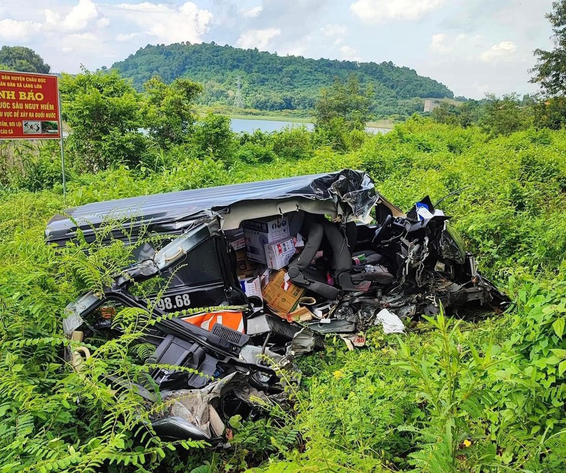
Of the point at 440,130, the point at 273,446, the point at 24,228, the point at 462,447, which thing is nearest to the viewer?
the point at 462,447

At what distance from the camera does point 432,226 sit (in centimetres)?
460

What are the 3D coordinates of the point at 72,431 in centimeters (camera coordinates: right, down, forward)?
(-123, 114, 236)

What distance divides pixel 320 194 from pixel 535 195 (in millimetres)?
4496

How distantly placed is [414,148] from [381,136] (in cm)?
406

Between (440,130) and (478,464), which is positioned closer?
(478,464)

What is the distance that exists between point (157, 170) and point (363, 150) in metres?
6.42

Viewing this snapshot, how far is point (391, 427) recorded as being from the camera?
260 centimetres

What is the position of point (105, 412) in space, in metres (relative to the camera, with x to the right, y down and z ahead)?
(-1.12, 1.11, 2.56)

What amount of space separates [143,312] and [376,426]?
169cm

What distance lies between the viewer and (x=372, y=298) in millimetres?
4684

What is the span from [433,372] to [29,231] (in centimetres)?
370

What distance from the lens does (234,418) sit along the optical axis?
2.92 metres

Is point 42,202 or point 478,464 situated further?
point 42,202

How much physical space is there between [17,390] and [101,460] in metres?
0.65

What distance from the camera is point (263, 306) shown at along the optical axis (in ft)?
13.7

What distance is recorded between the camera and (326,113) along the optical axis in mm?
26922

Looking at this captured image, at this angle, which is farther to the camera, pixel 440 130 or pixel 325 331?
pixel 440 130

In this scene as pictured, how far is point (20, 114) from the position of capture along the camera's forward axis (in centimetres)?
779

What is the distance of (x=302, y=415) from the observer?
2373 millimetres

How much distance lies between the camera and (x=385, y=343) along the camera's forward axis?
4141 mm

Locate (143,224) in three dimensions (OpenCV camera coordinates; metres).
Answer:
(-1.23, -0.10, 3.57)

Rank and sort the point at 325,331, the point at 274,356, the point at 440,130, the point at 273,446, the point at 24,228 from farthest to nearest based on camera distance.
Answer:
the point at 440,130 → the point at 24,228 → the point at 325,331 → the point at 274,356 → the point at 273,446
